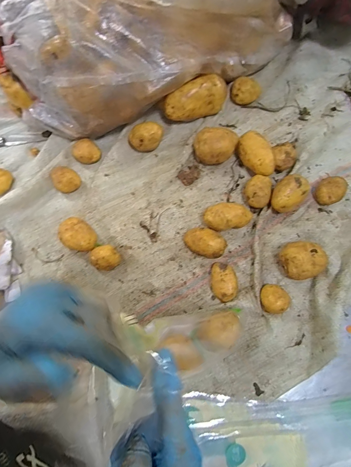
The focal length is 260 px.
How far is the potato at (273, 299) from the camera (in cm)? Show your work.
Edges: (259, 299), (291, 299)
True size: about 5.5 cm
Apparent size = 291 - 259 = 32 px
Distance from the camera = focal length * true size / apparent size = 260 * 5.5 / 32 = 44.7 cm
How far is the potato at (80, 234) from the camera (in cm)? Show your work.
Edges: (57, 235), (97, 235)
True size: about 7.3 cm
Apparent size = 97 - 57 = 40 px
Distance from the camera = focal length * true size / apparent size = 260 * 7.3 / 40 = 47.5 cm
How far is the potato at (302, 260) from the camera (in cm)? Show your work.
Edges: (277, 259), (328, 259)
True size: about 9.1 cm
Apparent size = 328 - 277 = 51 px
Distance from the camera = focal length * true size / apparent size = 260 * 9.1 / 51 = 46.4 cm
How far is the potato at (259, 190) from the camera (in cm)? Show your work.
Edges: (257, 174), (257, 209)
True size: about 6.7 cm
Apparent size = 209 - 174 = 35 px
Distance from the camera = focal length * true size / apparent size = 260 * 6.7 / 35 = 49.8 cm
